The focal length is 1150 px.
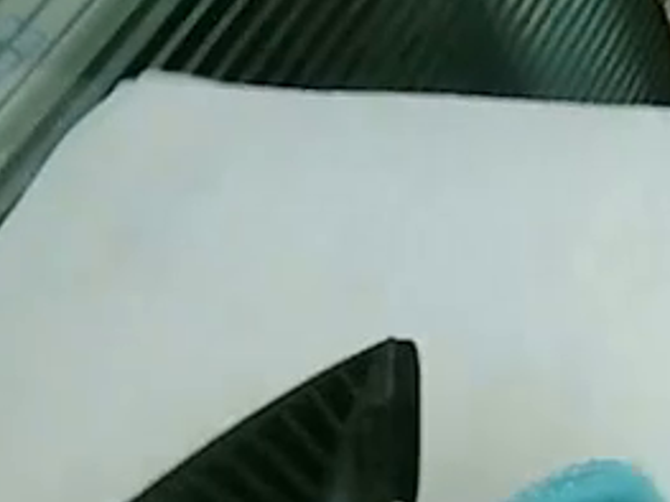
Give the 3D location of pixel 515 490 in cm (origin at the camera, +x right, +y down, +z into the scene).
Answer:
(6.8, 9.1, 43.4)

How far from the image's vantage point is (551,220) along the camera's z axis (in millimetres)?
508

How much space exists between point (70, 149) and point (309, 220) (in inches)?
8.44

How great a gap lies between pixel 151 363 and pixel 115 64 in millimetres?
307

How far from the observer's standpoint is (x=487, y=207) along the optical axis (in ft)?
1.745

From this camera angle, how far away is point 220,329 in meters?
0.567

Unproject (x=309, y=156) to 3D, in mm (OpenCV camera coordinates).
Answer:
(-13, -50, 618)

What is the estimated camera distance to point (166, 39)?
2.763 ft

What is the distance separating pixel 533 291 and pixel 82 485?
0.224 m

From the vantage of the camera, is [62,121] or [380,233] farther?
[62,121]

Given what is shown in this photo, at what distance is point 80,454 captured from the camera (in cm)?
56.0

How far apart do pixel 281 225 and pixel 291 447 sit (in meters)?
0.479

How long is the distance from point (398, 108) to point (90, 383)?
0.208m

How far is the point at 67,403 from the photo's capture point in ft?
1.924

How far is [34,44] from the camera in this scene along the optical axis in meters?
0.782

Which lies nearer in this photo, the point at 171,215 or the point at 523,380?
the point at 523,380

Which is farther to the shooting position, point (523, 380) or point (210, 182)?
point (210, 182)

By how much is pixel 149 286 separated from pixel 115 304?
0.064 ft

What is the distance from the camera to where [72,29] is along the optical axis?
798 millimetres

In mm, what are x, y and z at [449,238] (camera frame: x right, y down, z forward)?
(53, -6, 532)

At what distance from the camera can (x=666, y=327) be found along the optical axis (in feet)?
1.457
